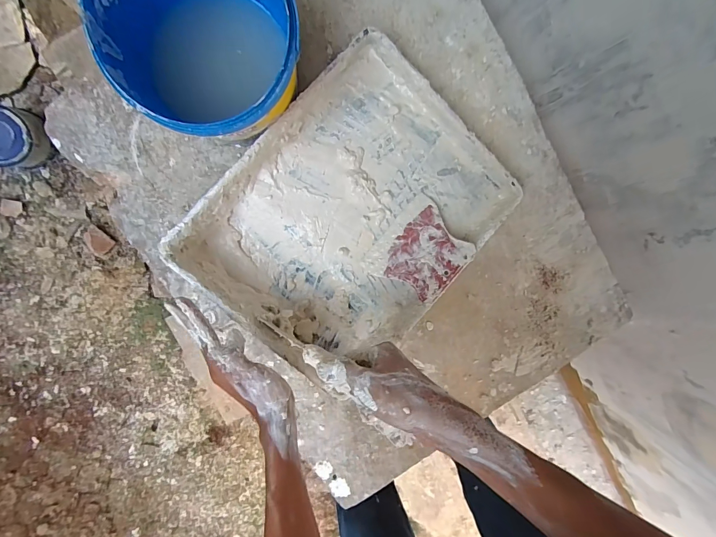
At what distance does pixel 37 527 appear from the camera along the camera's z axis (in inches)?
45.60

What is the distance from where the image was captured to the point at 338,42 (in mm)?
446

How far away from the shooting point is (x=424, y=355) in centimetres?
52.3

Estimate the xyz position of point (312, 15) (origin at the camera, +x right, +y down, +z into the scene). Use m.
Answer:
(-0.056, -0.313, 0.436)

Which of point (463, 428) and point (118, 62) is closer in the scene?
point (463, 428)

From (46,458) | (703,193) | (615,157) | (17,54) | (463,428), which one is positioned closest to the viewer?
(463,428)

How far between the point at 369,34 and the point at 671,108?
36.3cm

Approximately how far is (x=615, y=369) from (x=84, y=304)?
147.3 cm

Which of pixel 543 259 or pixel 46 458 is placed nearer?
pixel 543 259

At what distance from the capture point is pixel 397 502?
2.055 feet

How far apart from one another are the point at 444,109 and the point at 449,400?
0.334 meters

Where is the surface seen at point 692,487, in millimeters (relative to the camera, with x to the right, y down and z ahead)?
(751, 492, 790)

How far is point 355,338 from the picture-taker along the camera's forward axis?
1.625 feet

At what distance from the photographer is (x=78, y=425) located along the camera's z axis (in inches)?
44.91

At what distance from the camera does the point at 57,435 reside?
3.738 ft

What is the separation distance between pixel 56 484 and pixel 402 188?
1494 mm

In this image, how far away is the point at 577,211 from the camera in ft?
1.711

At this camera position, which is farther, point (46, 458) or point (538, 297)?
point (46, 458)

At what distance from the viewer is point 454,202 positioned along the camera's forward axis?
1.537 feet

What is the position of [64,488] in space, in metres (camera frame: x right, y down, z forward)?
(-0.962, 0.723, 1.158)

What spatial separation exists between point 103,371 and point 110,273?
0.318 metres

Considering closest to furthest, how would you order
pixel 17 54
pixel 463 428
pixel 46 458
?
pixel 463 428 → pixel 17 54 → pixel 46 458

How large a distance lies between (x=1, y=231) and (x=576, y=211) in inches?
58.06
